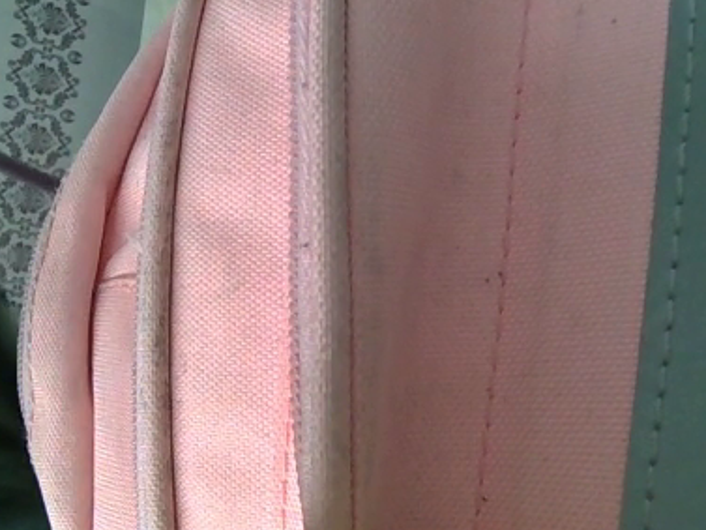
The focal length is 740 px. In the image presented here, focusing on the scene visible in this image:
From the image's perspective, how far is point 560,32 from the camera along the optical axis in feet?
0.359

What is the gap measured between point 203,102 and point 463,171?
5.7cm

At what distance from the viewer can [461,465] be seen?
0.339ft

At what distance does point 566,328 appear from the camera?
0.102m

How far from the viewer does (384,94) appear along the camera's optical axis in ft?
0.324

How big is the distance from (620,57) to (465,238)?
0.032 meters

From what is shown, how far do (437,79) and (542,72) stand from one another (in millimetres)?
16

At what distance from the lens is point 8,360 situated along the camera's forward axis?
18.5 centimetres

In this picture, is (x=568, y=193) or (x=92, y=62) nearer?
(x=568, y=193)

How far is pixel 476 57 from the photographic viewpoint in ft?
0.362

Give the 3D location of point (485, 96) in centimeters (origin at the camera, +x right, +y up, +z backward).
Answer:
(2.0, 2.5, -11.1)

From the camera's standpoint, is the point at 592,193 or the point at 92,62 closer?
the point at 592,193

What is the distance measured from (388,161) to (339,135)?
0.035 feet

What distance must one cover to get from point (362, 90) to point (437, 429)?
4.7 centimetres

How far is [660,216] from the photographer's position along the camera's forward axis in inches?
3.77

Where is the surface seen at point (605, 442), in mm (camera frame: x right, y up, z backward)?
(33, -23, -95)

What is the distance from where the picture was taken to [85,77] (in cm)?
75.7

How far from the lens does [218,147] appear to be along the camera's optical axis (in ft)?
0.448

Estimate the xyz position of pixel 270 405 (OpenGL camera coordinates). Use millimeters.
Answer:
(-14, -24, -124)

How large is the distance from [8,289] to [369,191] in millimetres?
712

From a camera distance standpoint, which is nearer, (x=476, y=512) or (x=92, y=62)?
(x=476, y=512)
